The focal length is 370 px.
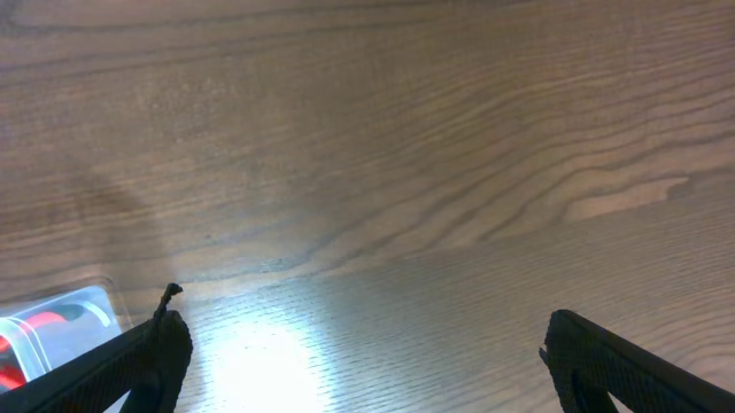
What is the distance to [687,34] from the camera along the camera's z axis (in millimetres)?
320

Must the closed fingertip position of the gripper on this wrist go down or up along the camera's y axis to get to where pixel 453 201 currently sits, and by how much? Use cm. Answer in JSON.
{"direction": "up", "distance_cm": 3.8}

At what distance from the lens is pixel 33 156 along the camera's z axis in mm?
287

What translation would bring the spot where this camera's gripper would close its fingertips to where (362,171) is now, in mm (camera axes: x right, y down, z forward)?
(-1, -63, 214)

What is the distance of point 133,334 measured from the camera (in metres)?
0.076

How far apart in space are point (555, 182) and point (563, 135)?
0.134 ft

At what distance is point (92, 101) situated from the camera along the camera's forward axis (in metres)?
0.286

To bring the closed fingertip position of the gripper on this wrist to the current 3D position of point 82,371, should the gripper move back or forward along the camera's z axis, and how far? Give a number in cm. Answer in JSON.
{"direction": "back", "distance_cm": 3.2}

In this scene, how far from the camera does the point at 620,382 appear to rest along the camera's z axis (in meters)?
0.069

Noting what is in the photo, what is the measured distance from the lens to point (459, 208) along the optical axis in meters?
0.318

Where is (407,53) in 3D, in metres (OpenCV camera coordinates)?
(0.035, -0.123, 0.302)

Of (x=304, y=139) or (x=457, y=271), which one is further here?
(x=457, y=271)

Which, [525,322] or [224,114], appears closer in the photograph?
[224,114]

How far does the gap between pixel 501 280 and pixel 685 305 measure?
0.182 metres

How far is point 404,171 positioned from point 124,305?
25.6 cm

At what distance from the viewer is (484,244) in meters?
0.323

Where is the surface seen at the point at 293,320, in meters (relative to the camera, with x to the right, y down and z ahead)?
(-0.060, 0.098, 0.316)

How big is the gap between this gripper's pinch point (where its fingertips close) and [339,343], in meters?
0.243

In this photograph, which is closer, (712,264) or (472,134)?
(472,134)

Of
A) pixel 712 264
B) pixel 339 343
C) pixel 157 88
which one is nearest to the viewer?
pixel 157 88

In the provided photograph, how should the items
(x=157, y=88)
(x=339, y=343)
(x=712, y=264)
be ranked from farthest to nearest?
(x=712, y=264)
(x=339, y=343)
(x=157, y=88)

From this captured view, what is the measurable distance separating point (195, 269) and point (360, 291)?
0.137 meters

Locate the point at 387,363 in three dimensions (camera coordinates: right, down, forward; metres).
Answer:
(0.021, 0.139, 0.327)

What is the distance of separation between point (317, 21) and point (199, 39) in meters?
0.093

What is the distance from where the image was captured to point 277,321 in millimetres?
315

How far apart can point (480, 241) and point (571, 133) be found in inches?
4.79

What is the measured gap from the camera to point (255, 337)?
31.5 cm
